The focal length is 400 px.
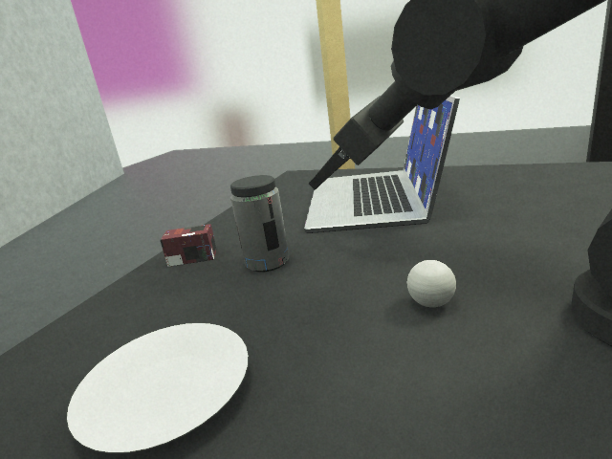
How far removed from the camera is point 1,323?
6.327 ft

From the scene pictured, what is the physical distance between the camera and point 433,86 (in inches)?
16.98

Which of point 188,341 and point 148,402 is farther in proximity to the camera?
point 188,341

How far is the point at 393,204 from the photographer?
0.802m

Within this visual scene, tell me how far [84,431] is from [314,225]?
49.2 centimetres

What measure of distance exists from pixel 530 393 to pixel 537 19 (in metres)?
0.338

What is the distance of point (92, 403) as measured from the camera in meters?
0.393

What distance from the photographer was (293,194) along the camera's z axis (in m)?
0.999

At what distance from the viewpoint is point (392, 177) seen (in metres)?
0.978

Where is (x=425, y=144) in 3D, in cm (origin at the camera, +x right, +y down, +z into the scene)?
(24.0, -17.1, 80.6)

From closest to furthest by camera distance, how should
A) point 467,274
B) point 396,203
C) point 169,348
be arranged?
point 169,348
point 467,274
point 396,203

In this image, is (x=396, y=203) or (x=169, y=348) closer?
(x=169, y=348)

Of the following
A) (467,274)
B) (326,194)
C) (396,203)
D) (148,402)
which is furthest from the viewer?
(326,194)

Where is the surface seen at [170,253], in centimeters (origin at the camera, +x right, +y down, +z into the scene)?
(-23.3, 4.2, 69.0)

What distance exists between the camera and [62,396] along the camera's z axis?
42.8 centimetres

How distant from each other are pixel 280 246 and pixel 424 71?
32.2 cm

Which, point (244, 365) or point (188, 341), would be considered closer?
point (244, 365)

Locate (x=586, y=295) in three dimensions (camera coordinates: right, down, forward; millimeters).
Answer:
(290, 68, 413)

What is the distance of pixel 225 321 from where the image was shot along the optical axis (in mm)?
518

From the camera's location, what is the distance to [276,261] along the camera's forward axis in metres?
0.625

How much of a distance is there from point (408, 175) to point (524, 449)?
27.62 inches

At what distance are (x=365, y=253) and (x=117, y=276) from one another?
1990mm

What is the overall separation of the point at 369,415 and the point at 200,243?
43.3 cm
